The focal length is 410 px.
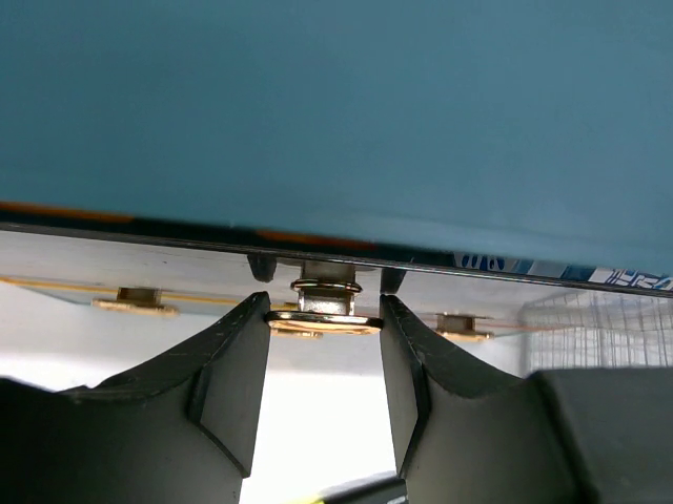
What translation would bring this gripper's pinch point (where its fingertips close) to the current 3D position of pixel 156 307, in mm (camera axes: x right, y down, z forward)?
(-86, 9, 56)

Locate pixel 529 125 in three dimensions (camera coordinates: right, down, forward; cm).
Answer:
(6.2, -4.3, 13.3)

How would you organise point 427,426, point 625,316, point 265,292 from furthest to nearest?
point 625,316, point 265,292, point 427,426

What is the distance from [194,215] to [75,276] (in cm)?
11.4

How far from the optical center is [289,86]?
0.12m

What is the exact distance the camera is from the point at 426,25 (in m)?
0.13

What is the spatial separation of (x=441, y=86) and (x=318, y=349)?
239 mm

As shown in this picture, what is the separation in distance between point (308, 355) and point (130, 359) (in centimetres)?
13.2

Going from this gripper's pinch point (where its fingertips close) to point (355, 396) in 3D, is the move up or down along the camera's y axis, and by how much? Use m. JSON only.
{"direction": "down", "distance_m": 0.092}

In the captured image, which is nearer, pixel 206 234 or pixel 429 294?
pixel 206 234

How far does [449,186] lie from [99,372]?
0.29 m

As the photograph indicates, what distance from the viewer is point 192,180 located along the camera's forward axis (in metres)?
0.11

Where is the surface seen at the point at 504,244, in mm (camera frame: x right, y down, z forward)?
(47, -4, 117)

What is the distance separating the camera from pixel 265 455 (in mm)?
300

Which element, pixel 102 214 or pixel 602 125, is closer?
pixel 102 214

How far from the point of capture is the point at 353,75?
0.12m

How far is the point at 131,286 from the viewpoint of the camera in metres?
0.20

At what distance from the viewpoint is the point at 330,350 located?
0.33 meters

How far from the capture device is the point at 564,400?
33mm

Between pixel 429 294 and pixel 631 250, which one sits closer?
pixel 631 250

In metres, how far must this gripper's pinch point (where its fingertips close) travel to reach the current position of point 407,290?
0.03

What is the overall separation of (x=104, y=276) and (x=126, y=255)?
0.05 metres

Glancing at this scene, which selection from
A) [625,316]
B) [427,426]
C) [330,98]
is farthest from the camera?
[625,316]

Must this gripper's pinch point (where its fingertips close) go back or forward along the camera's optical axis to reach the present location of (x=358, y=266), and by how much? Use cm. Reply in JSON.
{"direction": "back", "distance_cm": 2.5}

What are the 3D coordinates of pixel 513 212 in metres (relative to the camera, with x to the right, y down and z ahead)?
(0.052, -0.014, 0.122)

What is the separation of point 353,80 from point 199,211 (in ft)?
0.20

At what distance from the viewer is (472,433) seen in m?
0.05
